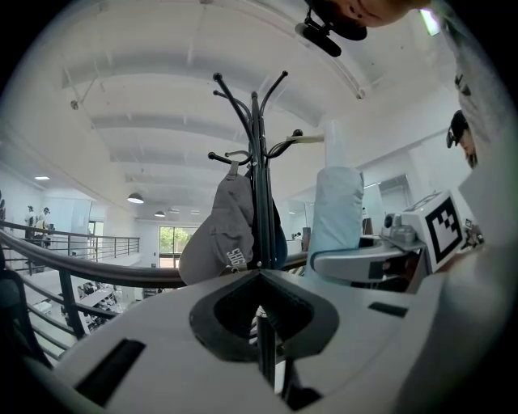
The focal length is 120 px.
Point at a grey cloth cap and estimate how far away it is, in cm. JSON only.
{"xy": [222, 243], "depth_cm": 20.5}
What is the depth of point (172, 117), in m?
2.170
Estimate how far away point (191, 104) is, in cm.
198.2
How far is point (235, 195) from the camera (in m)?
0.236
